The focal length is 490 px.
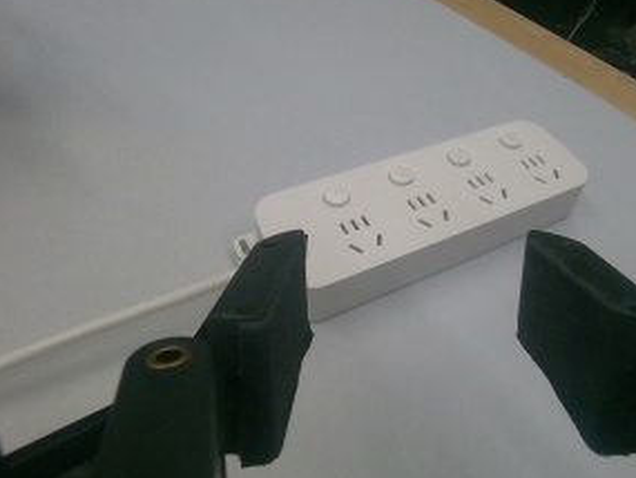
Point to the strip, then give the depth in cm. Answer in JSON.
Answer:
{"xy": [425, 220], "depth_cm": 25.9}

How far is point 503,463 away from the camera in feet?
0.690

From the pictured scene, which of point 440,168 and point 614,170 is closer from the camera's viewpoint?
point 440,168

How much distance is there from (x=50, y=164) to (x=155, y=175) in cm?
6.7

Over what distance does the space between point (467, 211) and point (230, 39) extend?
28.2 cm

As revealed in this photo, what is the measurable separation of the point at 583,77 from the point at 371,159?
26.8 cm

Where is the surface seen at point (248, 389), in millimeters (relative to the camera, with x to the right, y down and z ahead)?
(-10, 22, 71)

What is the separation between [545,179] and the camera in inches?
11.14

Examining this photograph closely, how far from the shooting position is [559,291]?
83mm

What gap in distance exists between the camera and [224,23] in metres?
0.449

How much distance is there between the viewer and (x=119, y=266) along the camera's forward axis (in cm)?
27.3

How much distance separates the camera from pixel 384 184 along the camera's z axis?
27.6cm

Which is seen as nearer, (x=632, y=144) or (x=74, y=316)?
(x=74, y=316)

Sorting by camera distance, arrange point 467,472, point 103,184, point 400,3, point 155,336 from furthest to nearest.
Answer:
point 400,3 > point 103,184 > point 155,336 > point 467,472

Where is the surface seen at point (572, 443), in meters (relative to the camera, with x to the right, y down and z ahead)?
(0.119, 0.095, 0.216)

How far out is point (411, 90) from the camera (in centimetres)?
39.3

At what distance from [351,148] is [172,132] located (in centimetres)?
12.5

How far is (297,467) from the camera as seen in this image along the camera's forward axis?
20.9 cm
